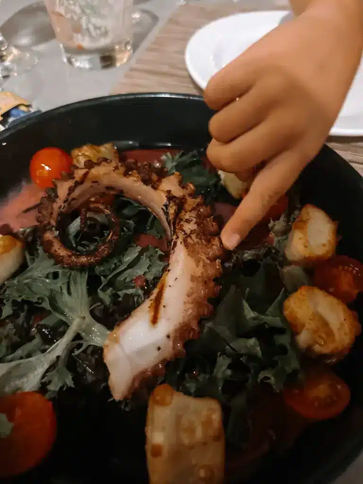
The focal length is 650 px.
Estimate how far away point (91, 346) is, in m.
0.301
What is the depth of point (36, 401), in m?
0.279
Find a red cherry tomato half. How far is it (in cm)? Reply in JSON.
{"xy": [318, 395], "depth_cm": 27.4}
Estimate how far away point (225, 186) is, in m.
0.360
